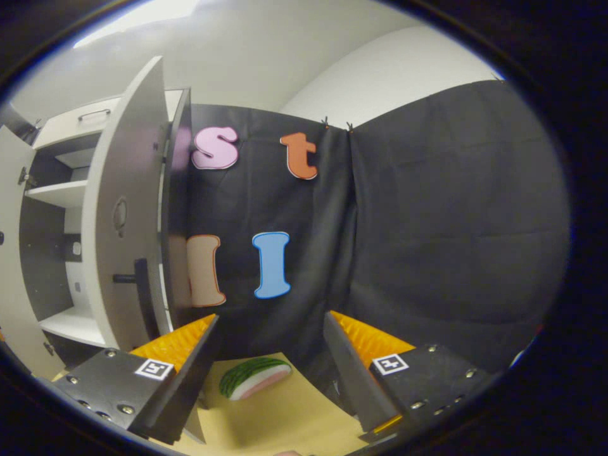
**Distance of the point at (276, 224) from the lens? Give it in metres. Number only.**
0.840

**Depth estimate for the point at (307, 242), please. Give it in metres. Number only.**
0.910

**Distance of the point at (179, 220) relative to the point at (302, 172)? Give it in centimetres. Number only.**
61.5

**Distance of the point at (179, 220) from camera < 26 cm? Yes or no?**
no

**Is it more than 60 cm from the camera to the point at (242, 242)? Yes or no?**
yes

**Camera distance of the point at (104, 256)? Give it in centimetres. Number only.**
11.1

